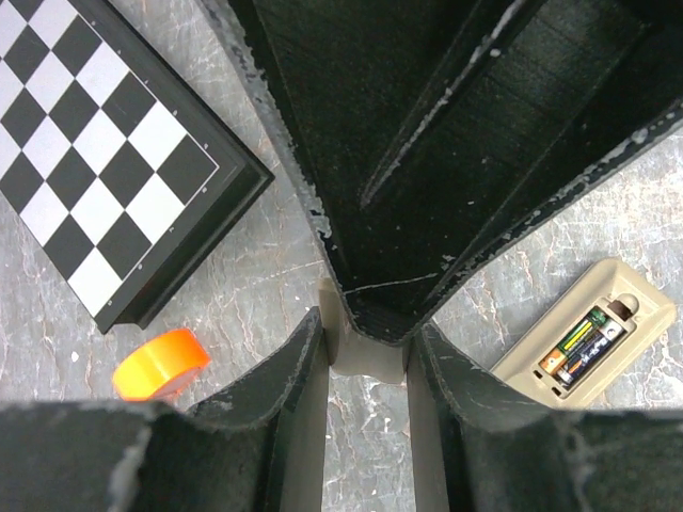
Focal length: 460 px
What depth would a depth sensor at the camera report for the point at column 10, row 210? No need to be exact. Tell me briefly. It's about 42 cm away.
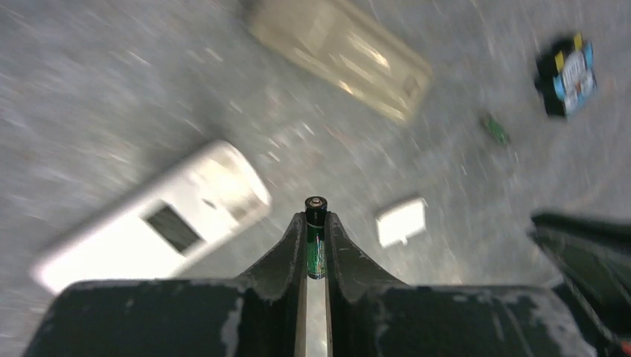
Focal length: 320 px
What depth would a depth sensor at the camera report for the point at column 361, row 115? No need to be exact. Tell me briefly. It's about 24 cm away.
